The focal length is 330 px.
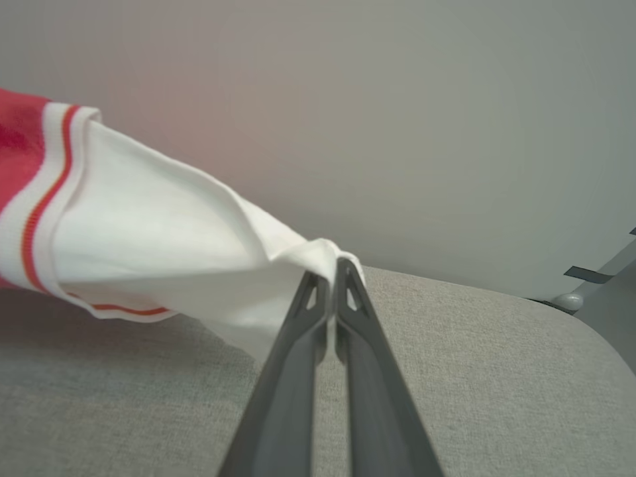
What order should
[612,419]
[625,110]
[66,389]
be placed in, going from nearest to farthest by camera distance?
[66,389]
[612,419]
[625,110]

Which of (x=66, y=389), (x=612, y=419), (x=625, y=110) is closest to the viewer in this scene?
(x=66, y=389)

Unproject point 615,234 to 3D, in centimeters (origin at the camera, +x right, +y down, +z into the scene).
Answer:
(32.7, -0.5, 34.8)

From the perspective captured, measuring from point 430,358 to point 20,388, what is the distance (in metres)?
0.23

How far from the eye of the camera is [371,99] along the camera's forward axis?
295 millimetres

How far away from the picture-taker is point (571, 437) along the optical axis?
19.9cm

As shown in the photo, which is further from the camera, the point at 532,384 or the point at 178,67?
the point at 178,67

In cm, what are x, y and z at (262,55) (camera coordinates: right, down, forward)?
(-4.9, -16.2, 28.6)

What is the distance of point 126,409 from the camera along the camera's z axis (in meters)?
0.16

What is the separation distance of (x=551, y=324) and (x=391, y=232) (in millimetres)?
185

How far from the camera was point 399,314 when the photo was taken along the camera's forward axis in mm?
242

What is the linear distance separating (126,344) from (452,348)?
0.679ft

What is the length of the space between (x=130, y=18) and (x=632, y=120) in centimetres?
44.6

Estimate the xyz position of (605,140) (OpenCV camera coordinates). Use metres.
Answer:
(0.257, -0.088, 0.282)

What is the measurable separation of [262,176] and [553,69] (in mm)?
288

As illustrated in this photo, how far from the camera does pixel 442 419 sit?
0.19 metres

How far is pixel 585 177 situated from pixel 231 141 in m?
0.36

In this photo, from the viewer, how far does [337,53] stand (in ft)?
0.90

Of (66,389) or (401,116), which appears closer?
(66,389)

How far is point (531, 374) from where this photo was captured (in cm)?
22.6

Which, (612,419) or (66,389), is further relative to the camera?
(612,419)

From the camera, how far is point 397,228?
393 millimetres

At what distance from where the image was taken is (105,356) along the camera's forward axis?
0.566 feet
